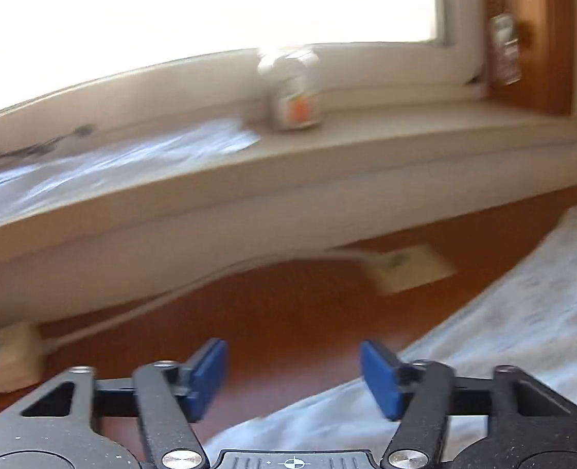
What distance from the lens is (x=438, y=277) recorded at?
317mm

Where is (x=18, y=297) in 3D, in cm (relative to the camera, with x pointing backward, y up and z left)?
(-27.1, -5.1, 23.5)

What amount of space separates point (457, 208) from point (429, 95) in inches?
5.95

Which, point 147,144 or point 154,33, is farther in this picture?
point 154,33

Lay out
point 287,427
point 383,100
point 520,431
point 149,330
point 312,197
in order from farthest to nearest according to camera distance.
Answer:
point 383,100 > point 312,197 > point 149,330 > point 287,427 > point 520,431

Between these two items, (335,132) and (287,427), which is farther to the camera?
(335,132)

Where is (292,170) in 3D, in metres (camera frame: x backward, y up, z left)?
(-0.286, 0.048, -0.003)

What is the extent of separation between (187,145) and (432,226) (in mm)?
260

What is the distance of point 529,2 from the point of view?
13.39 inches

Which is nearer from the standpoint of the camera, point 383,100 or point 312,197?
point 312,197

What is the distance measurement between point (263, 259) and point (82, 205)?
16.8 centimetres

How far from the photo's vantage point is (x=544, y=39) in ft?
1.13

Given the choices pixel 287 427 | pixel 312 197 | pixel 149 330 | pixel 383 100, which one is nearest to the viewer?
pixel 287 427

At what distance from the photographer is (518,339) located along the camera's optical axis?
23.1 centimetres

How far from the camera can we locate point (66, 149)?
0.30 m

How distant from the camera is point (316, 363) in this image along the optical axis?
24.9cm

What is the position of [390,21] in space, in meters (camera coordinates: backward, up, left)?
(-0.417, 0.266, -0.126)

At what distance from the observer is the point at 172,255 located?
31.8 cm

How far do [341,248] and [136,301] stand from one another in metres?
0.20

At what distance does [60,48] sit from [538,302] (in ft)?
1.66

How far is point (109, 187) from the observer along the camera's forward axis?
0.26 meters

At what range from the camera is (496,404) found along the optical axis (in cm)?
7.1

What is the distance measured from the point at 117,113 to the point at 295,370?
0.29 m
